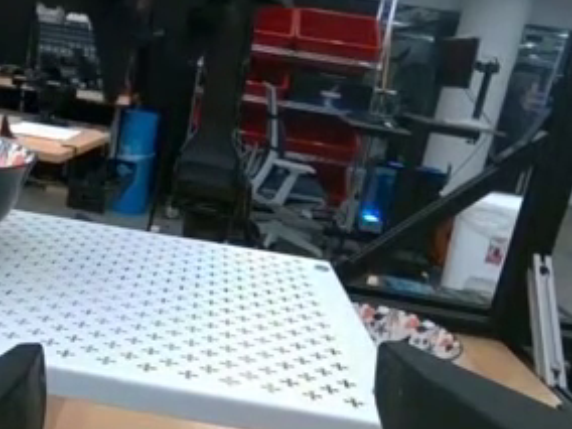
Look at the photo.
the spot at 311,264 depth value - 42 centimeters.
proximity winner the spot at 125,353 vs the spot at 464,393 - The spot at 464,393.
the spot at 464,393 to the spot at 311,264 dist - 33 centimeters.
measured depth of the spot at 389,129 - 356 centimeters.
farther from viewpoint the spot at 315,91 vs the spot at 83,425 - The spot at 315,91.
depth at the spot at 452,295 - 87 centimeters.
